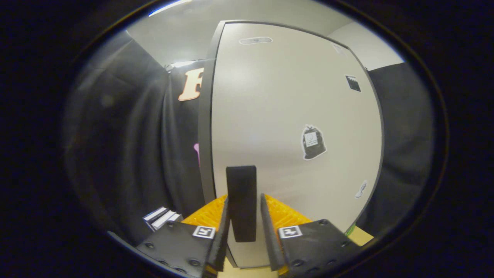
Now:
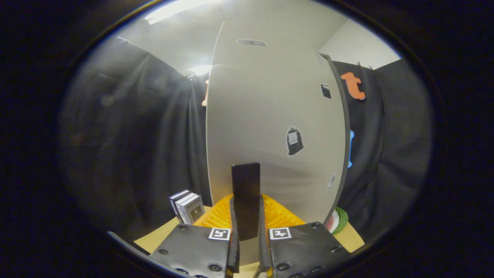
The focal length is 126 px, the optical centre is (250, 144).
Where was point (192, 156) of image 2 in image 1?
[165, 162]
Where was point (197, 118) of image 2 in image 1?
[172, 116]
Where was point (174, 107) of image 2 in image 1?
[146, 103]
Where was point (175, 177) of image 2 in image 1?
[148, 188]
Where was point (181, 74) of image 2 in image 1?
[159, 65]
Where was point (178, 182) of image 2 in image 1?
[153, 194]
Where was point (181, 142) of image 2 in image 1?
[153, 145]
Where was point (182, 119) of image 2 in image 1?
[155, 117]
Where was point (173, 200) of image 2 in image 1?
[148, 222]
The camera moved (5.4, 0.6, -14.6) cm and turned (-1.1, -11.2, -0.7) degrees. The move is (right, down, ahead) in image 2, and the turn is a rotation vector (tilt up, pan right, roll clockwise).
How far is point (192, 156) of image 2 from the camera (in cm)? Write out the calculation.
Same point in image 1: (165, 162)
Lens distortion: too large to triangulate
Depth by eye ≈ 98.8 cm
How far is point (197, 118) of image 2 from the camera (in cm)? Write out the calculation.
Same point in image 1: (172, 116)
Lens distortion: too large to triangulate
Depth by eye ≈ 97.9 cm
